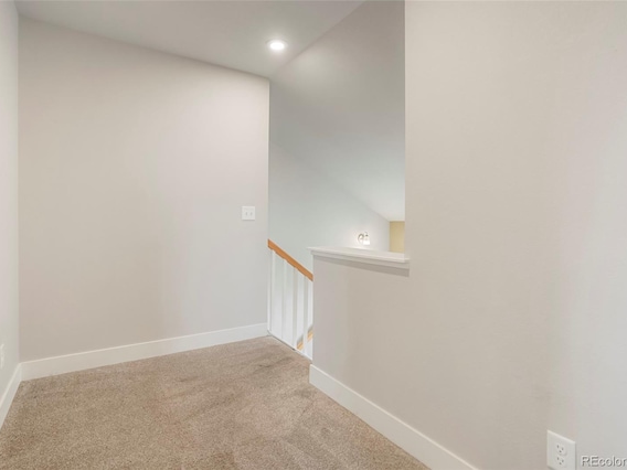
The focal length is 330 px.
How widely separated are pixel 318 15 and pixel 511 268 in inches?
72.8

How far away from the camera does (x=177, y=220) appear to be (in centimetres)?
253

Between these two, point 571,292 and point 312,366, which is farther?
point 312,366

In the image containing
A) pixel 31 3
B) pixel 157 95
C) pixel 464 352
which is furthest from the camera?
pixel 157 95

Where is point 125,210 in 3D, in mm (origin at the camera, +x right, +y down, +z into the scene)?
(-1349, -177, 2333)

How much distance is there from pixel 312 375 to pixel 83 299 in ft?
5.33

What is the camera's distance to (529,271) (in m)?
1.10

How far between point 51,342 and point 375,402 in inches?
81.6

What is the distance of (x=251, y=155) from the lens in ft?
9.38

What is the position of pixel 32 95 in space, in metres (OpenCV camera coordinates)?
(-1.76, -0.87, 2.02)

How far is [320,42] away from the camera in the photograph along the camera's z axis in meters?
2.39

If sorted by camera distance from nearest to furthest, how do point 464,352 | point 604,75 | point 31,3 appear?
point 604,75 → point 464,352 → point 31,3

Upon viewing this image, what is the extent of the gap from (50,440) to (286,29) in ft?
8.57

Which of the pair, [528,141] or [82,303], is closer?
[528,141]

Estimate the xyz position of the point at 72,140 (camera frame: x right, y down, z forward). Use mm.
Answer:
(-1597, -624, 2142)

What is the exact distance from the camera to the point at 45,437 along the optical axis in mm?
1491

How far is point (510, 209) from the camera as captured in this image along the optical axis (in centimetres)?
114

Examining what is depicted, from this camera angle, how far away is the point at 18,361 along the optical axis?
1.98 m

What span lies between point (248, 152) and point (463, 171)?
1.98 metres

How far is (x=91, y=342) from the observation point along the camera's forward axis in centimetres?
224

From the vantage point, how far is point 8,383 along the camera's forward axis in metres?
1.73

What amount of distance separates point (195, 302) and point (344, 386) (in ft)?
4.56

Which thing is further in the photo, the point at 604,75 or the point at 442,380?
the point at 442,380
